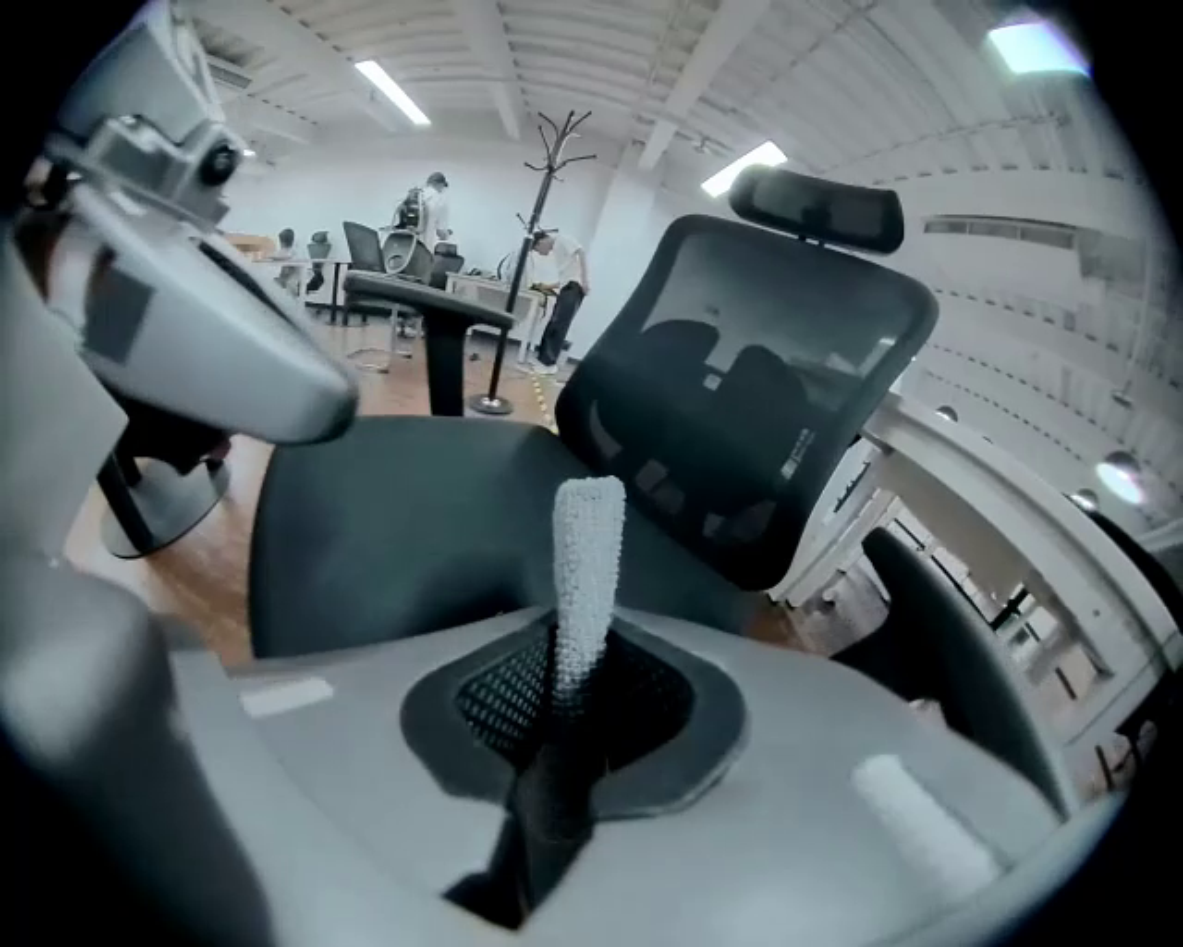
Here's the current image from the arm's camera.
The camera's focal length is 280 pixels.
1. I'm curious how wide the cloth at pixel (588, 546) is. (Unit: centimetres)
2.0 centimetres
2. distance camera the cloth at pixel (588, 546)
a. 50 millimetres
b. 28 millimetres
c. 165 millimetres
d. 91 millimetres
d.
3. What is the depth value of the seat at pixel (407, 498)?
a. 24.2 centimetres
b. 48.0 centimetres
a.
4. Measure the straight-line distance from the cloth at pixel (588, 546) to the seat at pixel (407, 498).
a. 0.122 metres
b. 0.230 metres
b.
